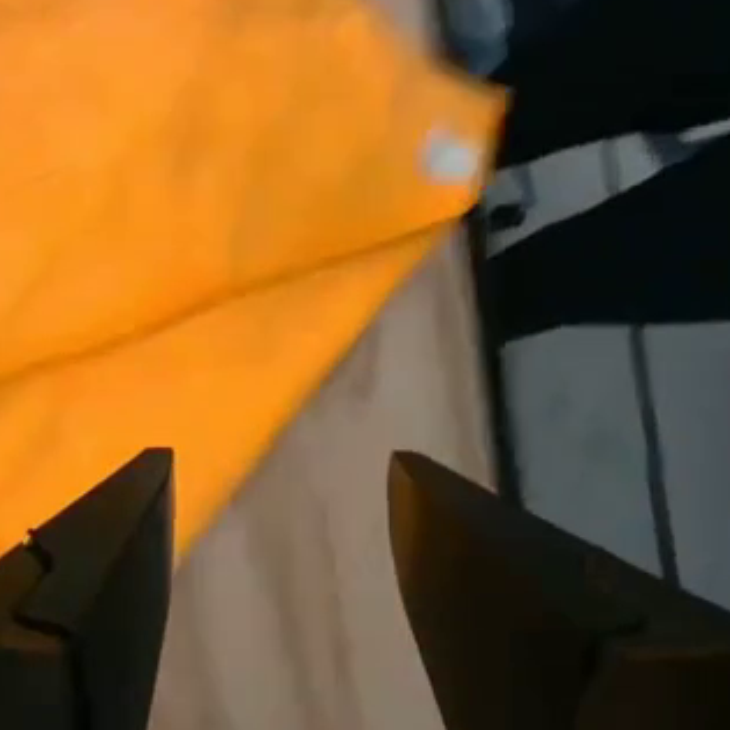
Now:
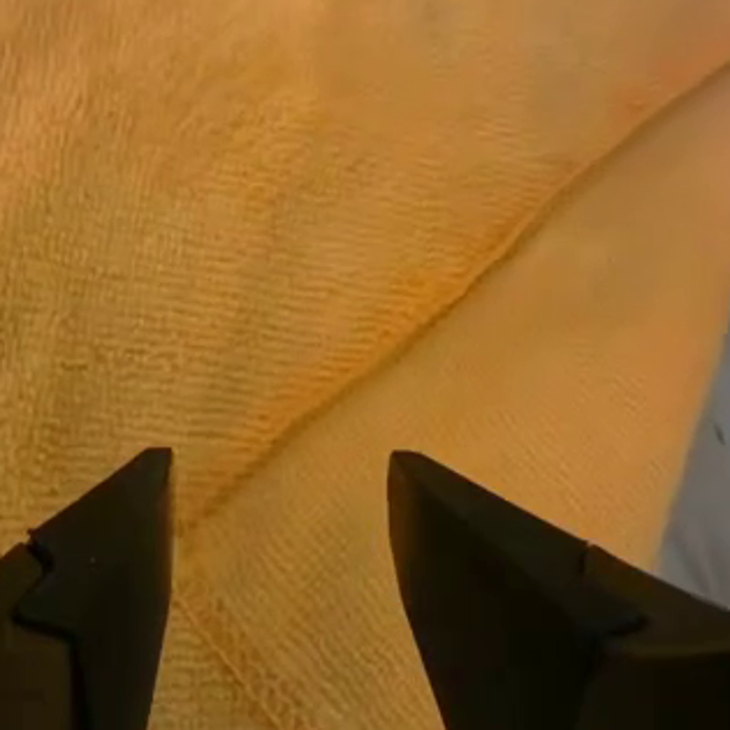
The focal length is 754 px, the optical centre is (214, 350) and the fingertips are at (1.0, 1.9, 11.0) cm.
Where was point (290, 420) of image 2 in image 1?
[26, 365]
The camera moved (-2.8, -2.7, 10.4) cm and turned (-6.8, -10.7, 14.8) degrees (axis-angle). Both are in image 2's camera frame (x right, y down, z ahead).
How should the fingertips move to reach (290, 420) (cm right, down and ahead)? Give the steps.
Same point in image 1: (26, 365)
Lens distortion: small
Corrected for the turn = (26, 365) rotated by (6.8, 10.7, -14.8) degrees = (167, 305)
Parallax in x = 167 − 290 = -123 px
Pixels from centre = 167 − 214 = -47 px
Depth = (focal length × move right − pixels from centre × move ahead) / parallax = (754 × (-2.8) − (-47) × 10.4) / (-123) = (-2111.2 − (-488.8)) / (-123) = -1622.4 / (-123) = 13.2 cm
Right of the camera = (x − centre x) × depth / focal length = (290 − 214) × 13.2 / 754 = 1.3 cm
Down from the camera = (y − centre y) × depth / focal length = (420 − 350) × 13.2 / 754 = 1.2 cm
From the fingertips = (right, down, depth) − fingertips = (1.3, 1.2, 13.2) − (1.0, 1.9, 11.0) = (0.3, -0.7, 2.2) cm
Between the fingers? no
